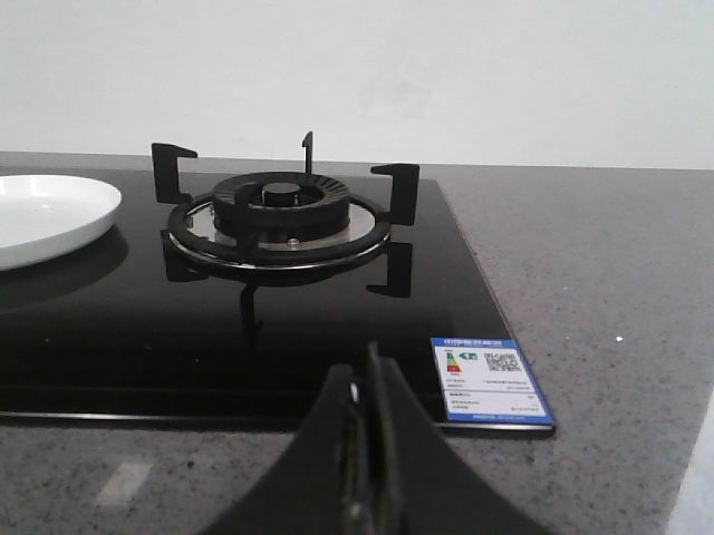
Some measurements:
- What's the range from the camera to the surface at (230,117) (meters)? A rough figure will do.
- About 0.69 m
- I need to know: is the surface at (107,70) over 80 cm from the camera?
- No
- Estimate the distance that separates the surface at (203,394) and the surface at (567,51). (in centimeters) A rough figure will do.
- About 60 cm
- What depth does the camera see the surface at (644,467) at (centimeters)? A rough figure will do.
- About 23 cm
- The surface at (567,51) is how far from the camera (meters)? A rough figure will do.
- About 0.66 m
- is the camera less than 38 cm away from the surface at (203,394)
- Yes
